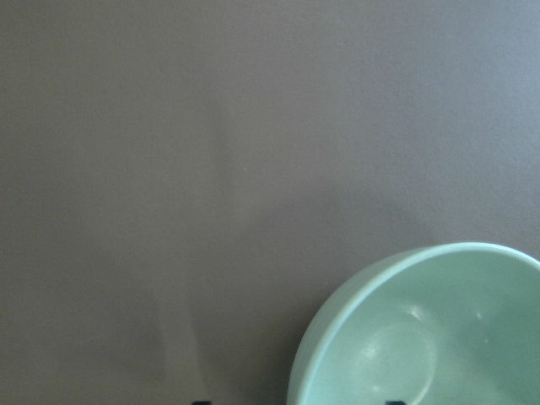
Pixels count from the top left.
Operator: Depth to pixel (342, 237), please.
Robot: 0.192m
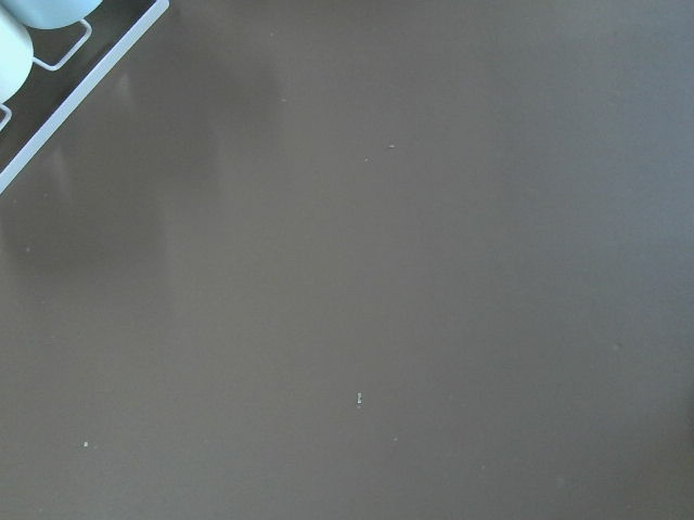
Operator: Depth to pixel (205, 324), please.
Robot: 0.377m
